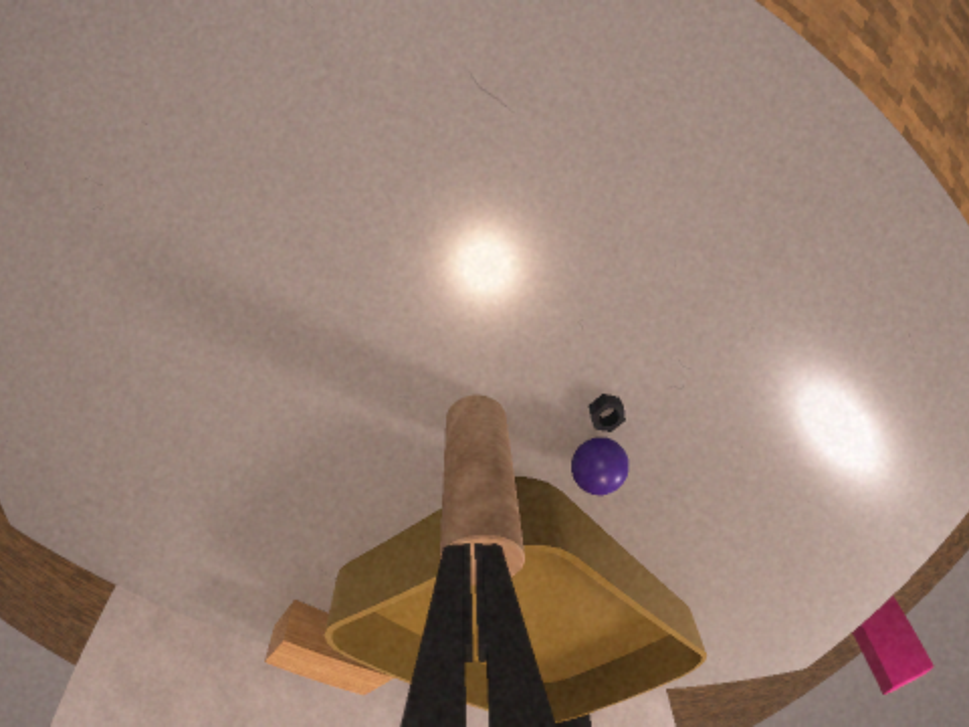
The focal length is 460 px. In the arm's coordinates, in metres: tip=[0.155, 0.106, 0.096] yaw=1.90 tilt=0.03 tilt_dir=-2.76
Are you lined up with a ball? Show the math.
Ball: at (600, 465)
Spot straight below the gripper: (467, 353)
Error right in the picture ≈ 0.062 m
Error up in the picture ≈ -0.049 m
Picture right, in the arm's axes = (cos(yaw), sin(yaw)) = (cos(1.90), sin(1.90)) = (-0.323, 0.946)
Picture up, in the arm's axes = (-sin(yaw), cos(yaw)) = (-0.946, -0.323)
Move = error right × picture right + error up × picture up = 0.062 × (-0.323, 0.946) + (-0.049) × (-0.946, -0.323) = (0.026, 0.074) m
Goal = tip + move = (0.155, 0.106) + (0.026, 0.074) = (0.181, 0.180) m
Length of the move = √(0.026² + 0.074²) = 0.078 m
Lined up (within 0.02 m)? 0.078 ≥ 0.02, so no
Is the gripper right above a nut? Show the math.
Nut: at (612, 417)
Spot straight below the gripper: (467, 353)
Error right in the picture ≈ 0.072 m
Error up in the picture ≈ -0.036 m
Picture right, in the arm's axes = (cos(yaw), sin(yaw)) = (cos(1.90), sin(1.90)) = (-0.323, 0.946)
Picture up, in the arm's axes = (-sin(yaw), cos(yaw)) = (-0.946, -0.323)
Move = error right × picture right + error up × picture up = 0.072 × (-0.323, 0.946) + (-0.036) × (-0.946, -0.323) = (0.011, 0.080) m
Goal = tip + move = (0.155, 0.106) + (0.011, 0.080) = (0.166, 0.186) m
Length of the move = √(0.011² + 0.080²) = 0.081 m
Lined up (within 0.02 m)? 0.081 ≥ 0.02, so no
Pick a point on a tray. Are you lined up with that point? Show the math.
Tray: at (554, 598)
Spot straight below the gripper: (467, 353)
Error right in the picture ≈ 0.058 m
Error up in the picture ≈ -0.199 m
Picture right, in the arm's axes = (cos(yaw), sin(yaw)) = (cos(1.90), sin(1.90)) = (-0.323, 0.946)
Picture up, in the arm's axes = (-sin(yaw), cos(yaw)) = (-0.946, -0.323)
Move = error right × picture right + error up × picture up = 0.058 × (-0.323, 0.946) + (-0.199) × (-0.946, -0.323) = (0.170, 0.119) m
Goal = tip + move = (0.155, 0.106) + (0.170, 0.119) = (0.325, 0.225) m
Length of the move = √(0.170² + 0.119²) = 0.208 m
Lined up (within 0.02 m)? 0.208 ≥ 0.02, so no
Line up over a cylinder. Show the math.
Cylinder: at (479, 481)
Spot straight below the gripper: (467, 353)
Error right in the picture ≈ 0.003 m
Error up in the picture ≈ -0.021 m
Picture right, in the arm's axes = (cos(yaw), sin(yaw)) = (cos(1.90), sin(1.90)) = (-0.323, 0.946)
Picture up, in the arm's axes = (-sin(yaw), cos(yaw)) = (-0.946, -0.323)
Move = error right × picture right + error up × picture up = 0.003 × (-0.323, 0.946) + (-0.021) × (-0.946, -0.323) = (0.019, 0.010) m
Goal = tip + move = (0.155, 0.106) + (0.019, 0.010) = (0.174, 0.116) m
Length of the move = √(0.019² + 0.010²) = 0.021 m
Lined up before moving (within 0.02 m)? 0.021 ≥ 0.02, so no
